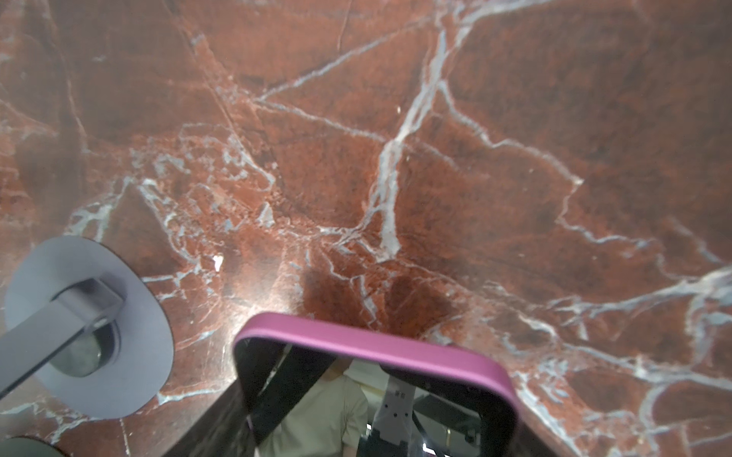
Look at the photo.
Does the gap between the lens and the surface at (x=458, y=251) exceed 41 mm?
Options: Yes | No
Yes
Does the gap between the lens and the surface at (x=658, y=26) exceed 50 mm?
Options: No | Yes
Yes
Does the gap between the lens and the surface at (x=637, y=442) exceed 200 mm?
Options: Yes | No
No
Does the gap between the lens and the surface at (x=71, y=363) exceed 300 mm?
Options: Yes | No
No
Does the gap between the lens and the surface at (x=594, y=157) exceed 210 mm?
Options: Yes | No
No
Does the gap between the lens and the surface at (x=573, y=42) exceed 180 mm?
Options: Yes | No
No
